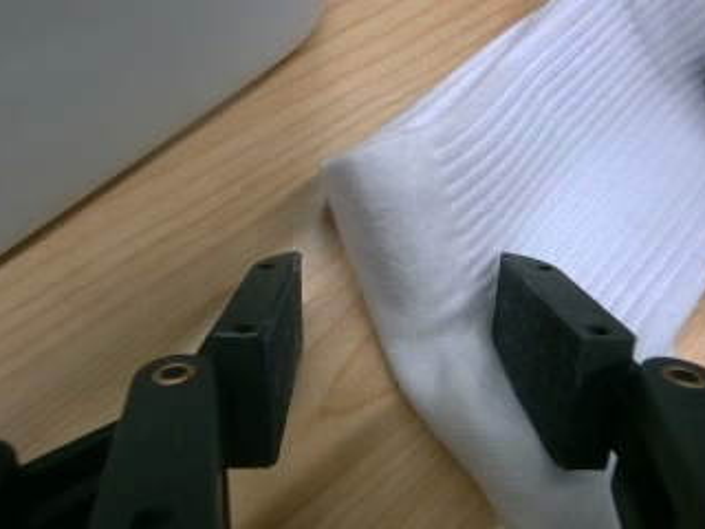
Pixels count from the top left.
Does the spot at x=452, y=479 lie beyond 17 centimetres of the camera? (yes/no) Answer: No
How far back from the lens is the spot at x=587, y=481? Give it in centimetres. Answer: 8.1 centimetres
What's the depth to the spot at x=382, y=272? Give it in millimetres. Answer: 101 millimetres
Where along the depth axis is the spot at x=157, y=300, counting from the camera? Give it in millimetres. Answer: 110 millimetres
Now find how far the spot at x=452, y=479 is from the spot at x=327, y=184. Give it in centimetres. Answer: 7.3 centimetres
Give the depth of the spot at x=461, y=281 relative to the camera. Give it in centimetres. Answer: 9.6 centimetres
